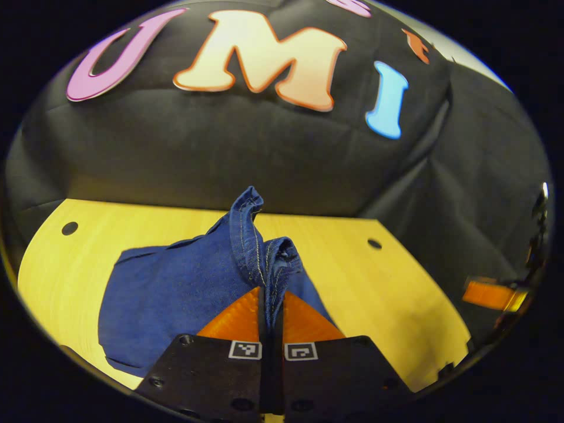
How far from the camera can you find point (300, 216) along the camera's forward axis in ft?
1.81

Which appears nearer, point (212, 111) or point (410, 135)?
point (212, 111)

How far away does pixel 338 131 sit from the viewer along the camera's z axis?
1.311 ft

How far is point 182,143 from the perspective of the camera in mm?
331

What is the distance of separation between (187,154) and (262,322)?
1.274 ft

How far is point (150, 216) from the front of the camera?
1.248 feet

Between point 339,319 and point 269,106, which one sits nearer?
point 339,319

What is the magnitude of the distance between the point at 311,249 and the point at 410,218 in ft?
1.59

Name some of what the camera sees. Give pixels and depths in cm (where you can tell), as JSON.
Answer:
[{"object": "jeans", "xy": [175, 294]}, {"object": "wooden table", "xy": [370, 294], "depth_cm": 31.9}]

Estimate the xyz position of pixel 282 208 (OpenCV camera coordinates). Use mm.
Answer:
(1, -8, 518)

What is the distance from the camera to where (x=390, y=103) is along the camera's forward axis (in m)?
0.37

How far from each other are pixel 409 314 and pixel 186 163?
0.62 metres

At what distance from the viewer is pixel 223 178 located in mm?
415

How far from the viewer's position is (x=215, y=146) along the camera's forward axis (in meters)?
0.36

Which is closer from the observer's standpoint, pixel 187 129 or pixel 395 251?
pixel 187 129

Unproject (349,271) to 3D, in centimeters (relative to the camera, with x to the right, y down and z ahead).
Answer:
(15.0, 14.9, 37.4)

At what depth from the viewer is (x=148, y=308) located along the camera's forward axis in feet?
0.55

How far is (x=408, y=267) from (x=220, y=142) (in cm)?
59.0
